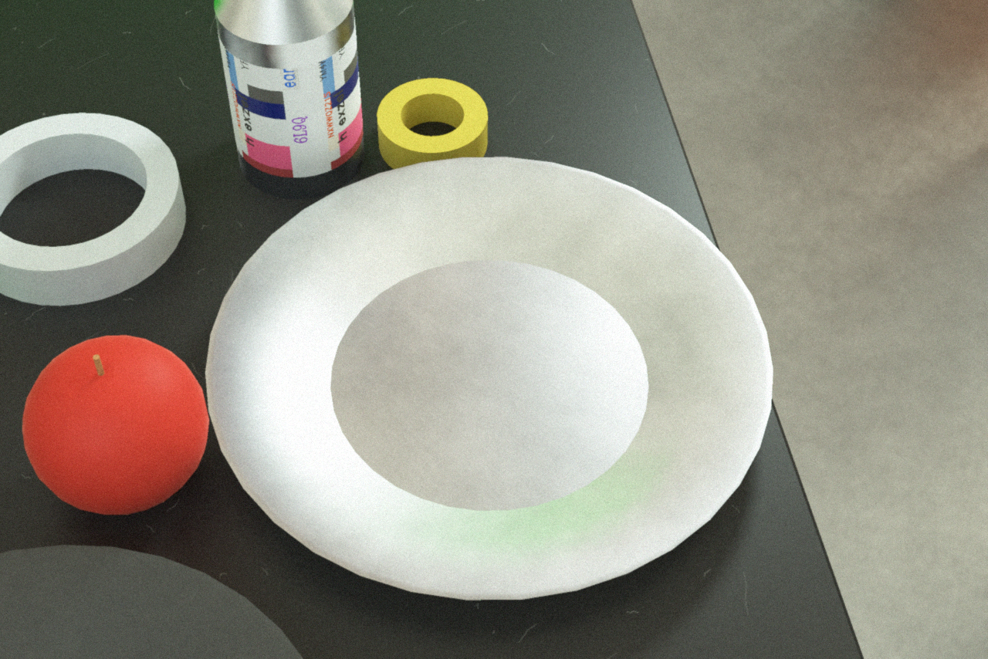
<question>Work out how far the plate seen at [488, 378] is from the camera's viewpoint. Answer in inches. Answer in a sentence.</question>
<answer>The depth of the plate seen at [488, 378] is 26.0 inches.</answer>
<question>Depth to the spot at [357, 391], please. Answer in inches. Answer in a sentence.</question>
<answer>From the viewpoint of this photo, the spot at [357, 391] is 25.8 inches away.</answer>
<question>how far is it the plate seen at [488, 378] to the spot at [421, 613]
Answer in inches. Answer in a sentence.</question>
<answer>The plate seen at [488, 378] and the spot at [421, 613] are 4.6 inches apart.</answer>
